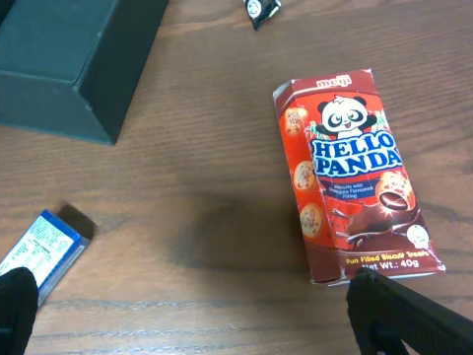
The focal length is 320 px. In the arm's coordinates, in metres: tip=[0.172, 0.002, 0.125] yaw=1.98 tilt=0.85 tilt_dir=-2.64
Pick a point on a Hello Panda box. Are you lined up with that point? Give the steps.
Hello Panda box: at (364, 226)
Going straight down, the gripper lands at: (212, 307)
Offset right in the image ≈ 0.093 m
Offset up in the image ≈ 0.044 m
Image right, in the arm's axes = (cos(yaw), sin(yaw)) = (cos(1.98), sin(1.98)) = (-0.398, 0.917)
Image up, in the arm's axes = (-sin(yaw), cos(yaw)) = (-0.917, -0.398)
Move = offset right · image right + offset up · image up = 0.093 · (-0.398, 0.917) + 0.044 · (-0.917, -0.398) = (-0.077, 0.068) m
Goal = tip + move = (0.172, 0.002) + (-0.077, 0.068) = (0.095, 0.070) m
Length of the move = √((-0.077)² + 0.068²) = 0.103 m
Lined up (within 0.02 m)? 0.103 ≥ 0.02, so no
